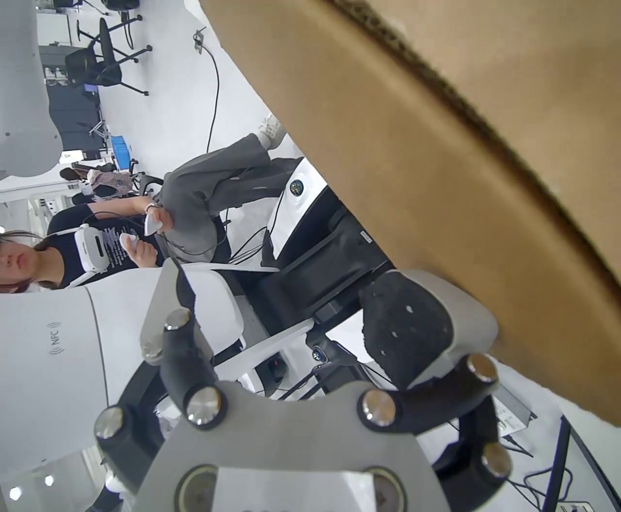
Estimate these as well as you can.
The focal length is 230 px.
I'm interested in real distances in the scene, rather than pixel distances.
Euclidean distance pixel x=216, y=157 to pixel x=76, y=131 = 4.696 metres
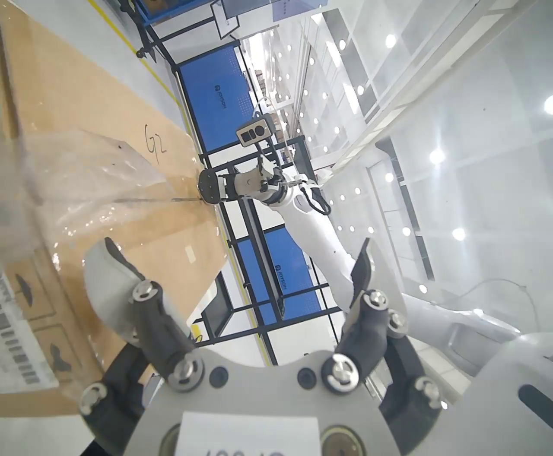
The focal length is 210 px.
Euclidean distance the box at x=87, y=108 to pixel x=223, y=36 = 3.369 metres
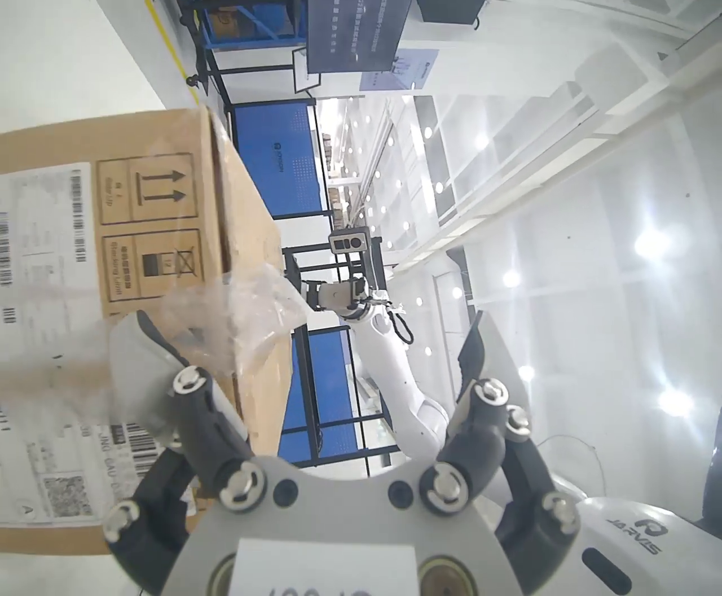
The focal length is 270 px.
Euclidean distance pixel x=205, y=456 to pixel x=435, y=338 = 6.002 metres
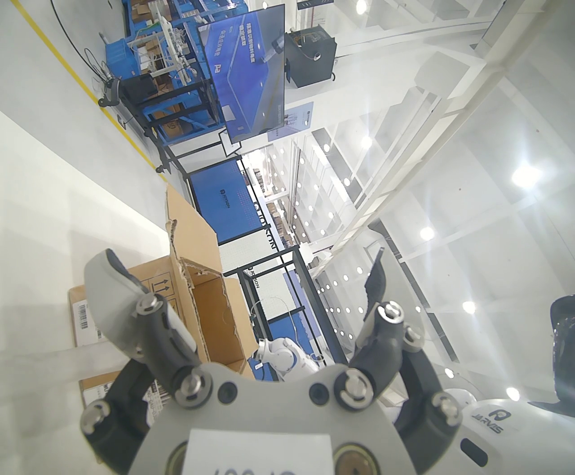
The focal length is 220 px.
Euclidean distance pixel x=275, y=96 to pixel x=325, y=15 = 2.197 metres
